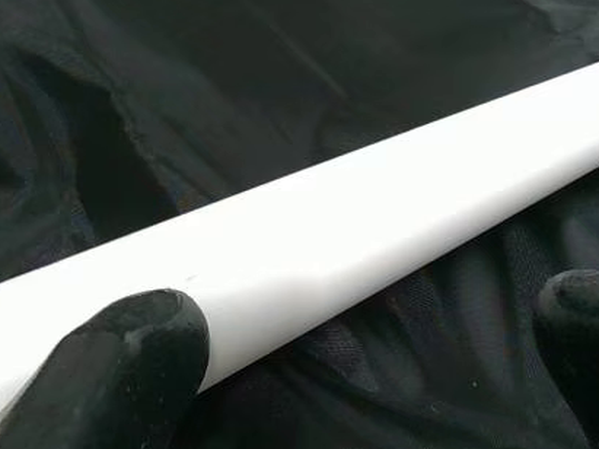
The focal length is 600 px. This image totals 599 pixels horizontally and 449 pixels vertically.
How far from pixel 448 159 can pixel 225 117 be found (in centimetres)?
7.5

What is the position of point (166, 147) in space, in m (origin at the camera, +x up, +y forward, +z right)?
(0.023, 0.180, -0.040)

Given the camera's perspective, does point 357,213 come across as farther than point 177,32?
No

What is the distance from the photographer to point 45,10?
214 millimetres

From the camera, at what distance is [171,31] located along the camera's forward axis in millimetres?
217

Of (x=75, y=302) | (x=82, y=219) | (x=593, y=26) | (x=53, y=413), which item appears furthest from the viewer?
(x=593, y=26)

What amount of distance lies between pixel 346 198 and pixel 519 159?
2.28 inches

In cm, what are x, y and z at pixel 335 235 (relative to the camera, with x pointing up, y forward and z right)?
(-0.3, 13.7, 0.9)

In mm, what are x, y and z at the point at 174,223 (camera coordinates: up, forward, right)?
(0, 127, -26)

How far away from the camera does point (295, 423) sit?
0.139 meters

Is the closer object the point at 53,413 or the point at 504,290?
the point at 53,413

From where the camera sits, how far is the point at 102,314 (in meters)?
0.085

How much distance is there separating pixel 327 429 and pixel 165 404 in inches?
2.50

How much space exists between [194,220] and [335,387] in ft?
0.179

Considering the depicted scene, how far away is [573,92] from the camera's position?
185 mm

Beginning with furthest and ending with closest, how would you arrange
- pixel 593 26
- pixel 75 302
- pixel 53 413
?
1. pixel 593 26
2. pixel 75 302
3. pixel 53 413

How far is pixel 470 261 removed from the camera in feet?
0.589

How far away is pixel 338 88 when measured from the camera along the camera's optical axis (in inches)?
8.47

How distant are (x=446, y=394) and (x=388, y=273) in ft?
0.113

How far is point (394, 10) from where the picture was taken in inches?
10.46

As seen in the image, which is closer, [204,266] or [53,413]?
[53,413]

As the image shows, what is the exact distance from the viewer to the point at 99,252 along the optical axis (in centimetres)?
12.0

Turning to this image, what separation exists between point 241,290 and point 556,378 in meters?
0.062
